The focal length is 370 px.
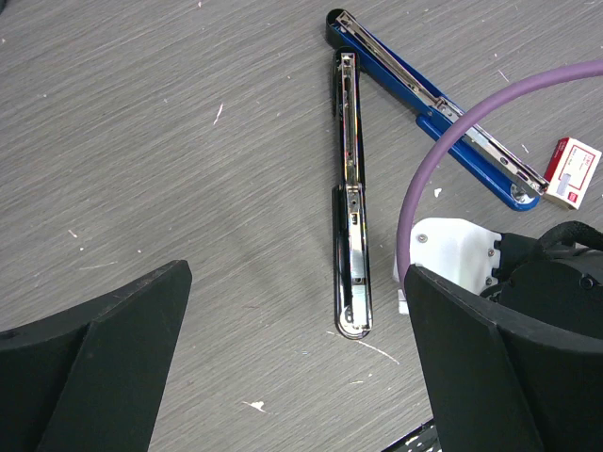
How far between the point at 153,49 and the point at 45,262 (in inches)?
9.48

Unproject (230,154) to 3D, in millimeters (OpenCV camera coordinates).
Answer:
(-73, -74, 376)

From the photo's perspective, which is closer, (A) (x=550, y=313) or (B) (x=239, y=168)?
(A) (x=550, y=313)

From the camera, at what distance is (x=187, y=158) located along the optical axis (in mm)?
373

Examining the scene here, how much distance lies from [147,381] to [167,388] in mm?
276

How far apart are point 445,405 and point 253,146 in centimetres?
31.6

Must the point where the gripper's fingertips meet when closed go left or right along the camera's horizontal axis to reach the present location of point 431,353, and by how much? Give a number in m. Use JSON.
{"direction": "right", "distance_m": 0.044}

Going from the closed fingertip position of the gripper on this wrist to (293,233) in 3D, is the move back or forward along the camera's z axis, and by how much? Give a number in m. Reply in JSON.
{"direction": "forward", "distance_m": 0.223}

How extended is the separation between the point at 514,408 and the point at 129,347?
0.09 meters

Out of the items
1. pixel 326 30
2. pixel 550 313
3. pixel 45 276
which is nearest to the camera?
pixel 550 313

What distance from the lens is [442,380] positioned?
0.11m

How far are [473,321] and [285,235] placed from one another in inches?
11.30

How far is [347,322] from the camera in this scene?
1.190 ft

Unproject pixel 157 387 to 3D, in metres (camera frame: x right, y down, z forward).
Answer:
(-0.047, 0.052, 0.118)

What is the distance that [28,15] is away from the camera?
1.243 ft

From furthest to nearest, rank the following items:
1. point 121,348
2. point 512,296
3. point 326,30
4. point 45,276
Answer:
point 326,30 → point 45,276 → point 512,296 → point 121,348

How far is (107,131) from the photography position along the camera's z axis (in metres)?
0.37

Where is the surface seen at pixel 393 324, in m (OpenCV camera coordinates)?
(0.092, 0.097, 0.369)

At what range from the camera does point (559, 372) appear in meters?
0.06

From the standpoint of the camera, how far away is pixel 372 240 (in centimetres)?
37.7

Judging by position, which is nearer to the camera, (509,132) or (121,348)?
(121,348)

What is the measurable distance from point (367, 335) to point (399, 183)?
6.26 inches

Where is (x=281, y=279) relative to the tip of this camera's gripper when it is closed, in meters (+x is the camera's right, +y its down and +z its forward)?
(-0.018, 0.034, 0.217)

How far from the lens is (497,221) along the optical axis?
38.7 centimetres

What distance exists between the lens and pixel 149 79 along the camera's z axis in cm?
37.9

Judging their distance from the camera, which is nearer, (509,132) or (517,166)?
(517,166)

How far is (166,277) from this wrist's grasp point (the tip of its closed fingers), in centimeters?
5.0
